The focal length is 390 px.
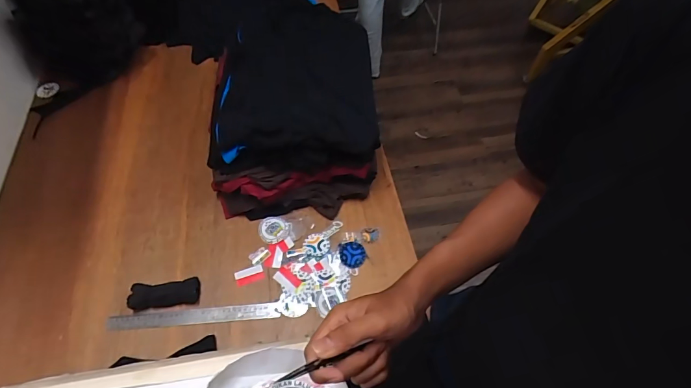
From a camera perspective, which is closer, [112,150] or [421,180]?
[112,150]

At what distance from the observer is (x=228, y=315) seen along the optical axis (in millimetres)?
735

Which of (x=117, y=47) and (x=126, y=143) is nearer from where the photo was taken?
(x=126, y=143)

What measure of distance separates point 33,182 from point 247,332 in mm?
621

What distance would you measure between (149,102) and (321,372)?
0.911 meters

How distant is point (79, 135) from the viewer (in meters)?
0.941

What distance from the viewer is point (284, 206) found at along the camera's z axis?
84.8 cm

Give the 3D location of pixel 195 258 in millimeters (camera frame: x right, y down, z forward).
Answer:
(-307, 133, 790)

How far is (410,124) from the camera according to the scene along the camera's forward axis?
207.4 centimetres

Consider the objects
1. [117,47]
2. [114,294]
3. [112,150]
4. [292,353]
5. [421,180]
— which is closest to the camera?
[292,353]

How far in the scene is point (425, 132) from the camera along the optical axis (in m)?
2.047

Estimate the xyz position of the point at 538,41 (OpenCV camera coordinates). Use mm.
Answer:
(1243, -983, 2488)

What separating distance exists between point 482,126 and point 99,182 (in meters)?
1.807

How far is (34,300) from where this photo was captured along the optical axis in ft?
2.473

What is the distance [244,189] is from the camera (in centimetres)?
79.8

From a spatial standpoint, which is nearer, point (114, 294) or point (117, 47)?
point (114, 294)

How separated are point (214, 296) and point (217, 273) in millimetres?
45

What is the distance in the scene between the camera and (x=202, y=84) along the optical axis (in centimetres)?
108.4

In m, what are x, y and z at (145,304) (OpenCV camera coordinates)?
(-0.377, 0.208, 0.725)

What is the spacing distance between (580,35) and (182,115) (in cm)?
207.9

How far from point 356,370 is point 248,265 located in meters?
0.481

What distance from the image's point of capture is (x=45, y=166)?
904 millimetres

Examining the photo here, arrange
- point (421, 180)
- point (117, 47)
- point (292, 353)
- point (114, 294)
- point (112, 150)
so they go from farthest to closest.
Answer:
point (421, 180), point (117, 47), point (112, 150), point (114, 294), point (292, 353)
